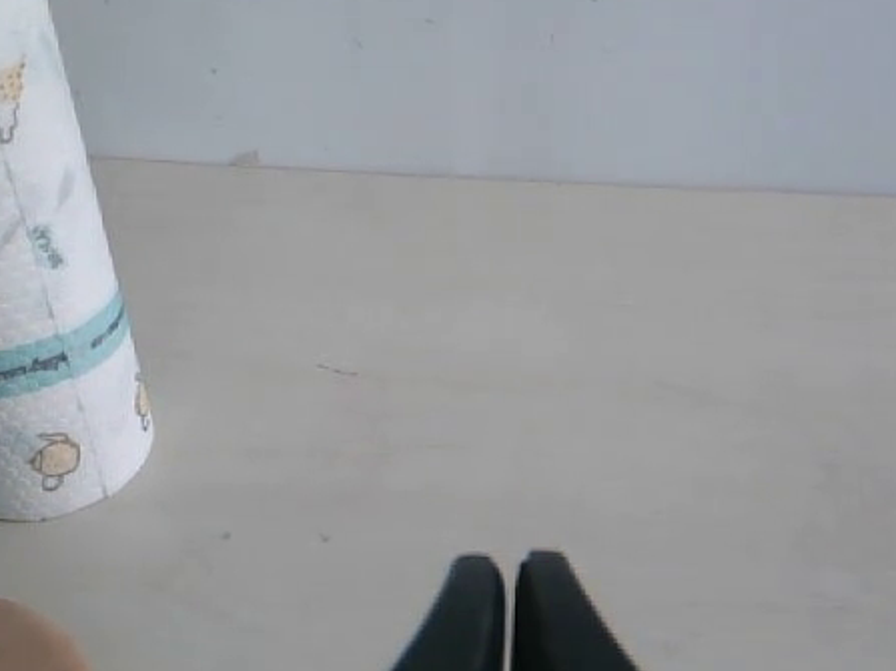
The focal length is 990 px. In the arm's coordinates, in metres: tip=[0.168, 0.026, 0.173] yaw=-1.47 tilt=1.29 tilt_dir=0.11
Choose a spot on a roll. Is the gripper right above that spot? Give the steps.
Roll: pixel (11, 245)
Going straight down, the gripper lands: below the picture
Error right in the picture ≈ -0.176 m
Error up in the picture ≈ 0.227 m
Picture right, in the arm's axes = (cos(yaw), sin(yaw)) = (cos(-1.47), sin(-1.47)) = (0.101, -0.995)
Picture up, in the arm's axes = (-sin(yaw), cos(yaw)) = (0.995, 0.101)
Move = error right × picture right + error up × picture up = -0.176 × (0.101, -0.995) + 0.227 × (0.995, 0.101) = (0.208, 0.198) m
Goal = tip + move = (0.168, 0.026) + (0.208, 0.198) = (0.376, 0.224) m
Length of the move = √(0.208² + 0.198²) = 0.287 m
Lined up (within 0.02 m)? 0.287 ≥ 0.02, so no
